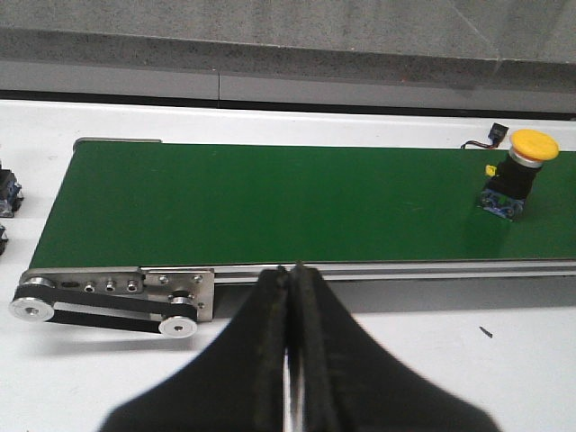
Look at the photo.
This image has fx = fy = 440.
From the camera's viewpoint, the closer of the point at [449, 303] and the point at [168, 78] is the point at [449, 303].
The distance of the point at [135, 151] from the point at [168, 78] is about 20.0 cm.
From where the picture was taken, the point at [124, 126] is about 55.2 cm away.
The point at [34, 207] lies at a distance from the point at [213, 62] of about 26.5 cm.
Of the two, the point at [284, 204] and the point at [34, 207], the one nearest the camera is the point at [284, 204].
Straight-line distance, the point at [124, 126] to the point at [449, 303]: 42.3 cm.
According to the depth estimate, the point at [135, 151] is 41.4 cm from the camera.
